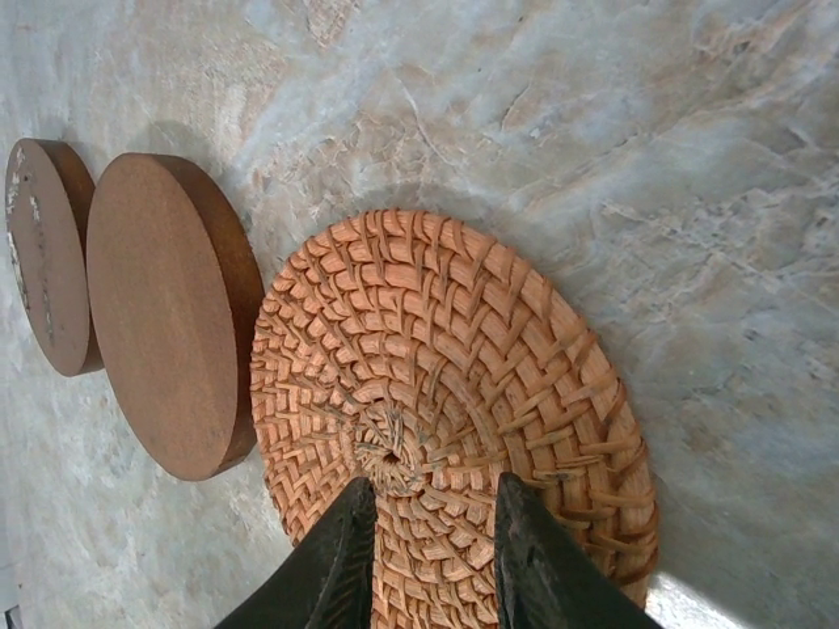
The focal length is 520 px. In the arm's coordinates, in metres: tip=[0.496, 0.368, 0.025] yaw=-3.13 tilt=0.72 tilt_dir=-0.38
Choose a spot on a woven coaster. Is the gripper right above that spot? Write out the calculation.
Woven coaster: at (421, 363)
Spot straight below the gripper: (464, 482)
Gap right in the picture ≈ -0.011 m
Gap up in the picture ≈ 0.022 m
Picture right, in the arm's axes = (cos(yaw), sin(yaw)) = (cos(-3.13), sin(-3.13)) = (-1.000, -0.012)
Picture up, in the arm's axes = (-sin(yaw), cos(yaw)) = (0.012, -1.000)
Move = gap right · picture right + gap up · picture up = -0.011 · (-1.000, -0.012) + 0.022 · (0.012, -1.000) = (0.011, -0.022) m
New position = tip + move = (0.496, 0.368) + (0.011, -0.022) = (0.507, 0.346) m
Distance to move = √(0.011² + (-0.022)²) = 0.025 m
Lined up (within 0.02 m)? 0.025 ≥ 0.02, so no
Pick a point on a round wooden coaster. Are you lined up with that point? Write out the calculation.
Round wooden coaster: at (173, 274)
Spot straight below the gripper: (464, 482)
Gap right in the picture ≈ -0.102 m
Gap up in the picture ≈ 0.035 m
Picture right, in the arm's axes = (cos(yaw), sin(yaw)) = (cos(-3.13), sin(-3.13)) = (-1.000, -0.012)
Picture up, in the arm's axes = (-sin(yaw), cos(yaw)) = (0.012, -1.000)
Move = gap right · picture right + gap up · picture up = -0.102 · (-1.000, -0.012) + 0.035 · (0.012, -1.000) = (0.102, -0.034) m
New position = tip + move = (0.496, 0.368) + (0.102, -0.034) = (0.598, 0.334) m
Distance to move = √(0.102² + (-0.034)²) = 0.108 m
Lined up (within 0.02 m)? 0.108 ≥ 0.02, so no
